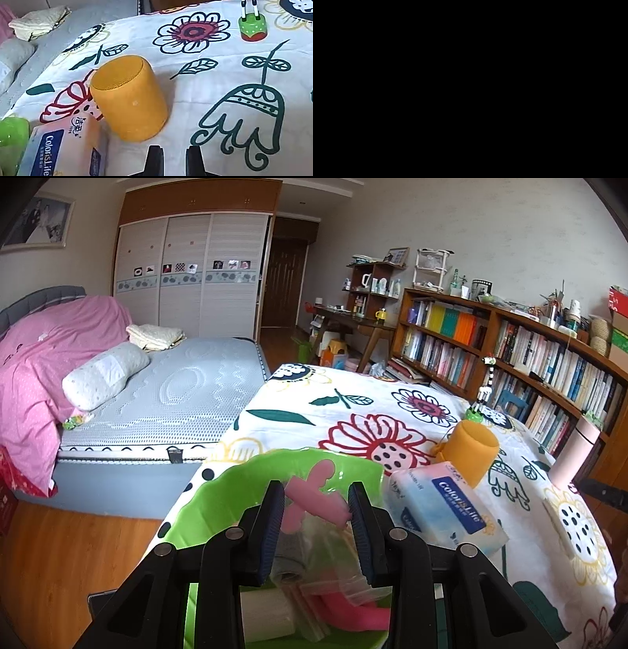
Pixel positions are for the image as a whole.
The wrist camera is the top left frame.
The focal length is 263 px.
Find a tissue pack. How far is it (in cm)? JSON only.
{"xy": [60, 171], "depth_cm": 22.2}
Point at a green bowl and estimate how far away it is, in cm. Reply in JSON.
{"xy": [5, 129], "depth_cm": 34.3}
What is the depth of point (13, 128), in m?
0.336
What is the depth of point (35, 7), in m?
3.312
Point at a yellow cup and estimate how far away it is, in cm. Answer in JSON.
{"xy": [130, 98], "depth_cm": 25.7}
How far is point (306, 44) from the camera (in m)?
0.359
